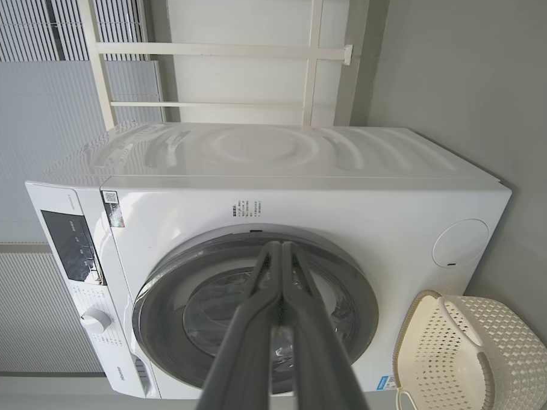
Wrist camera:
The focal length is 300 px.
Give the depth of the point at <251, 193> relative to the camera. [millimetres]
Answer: 436mm
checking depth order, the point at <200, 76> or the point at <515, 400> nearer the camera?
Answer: The point at <515, 400>
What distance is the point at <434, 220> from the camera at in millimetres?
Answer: 477mm
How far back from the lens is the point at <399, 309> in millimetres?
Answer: 583mm
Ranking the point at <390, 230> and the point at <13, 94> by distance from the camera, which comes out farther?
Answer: The point at <13, 94>
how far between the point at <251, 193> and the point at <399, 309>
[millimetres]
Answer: 389mm
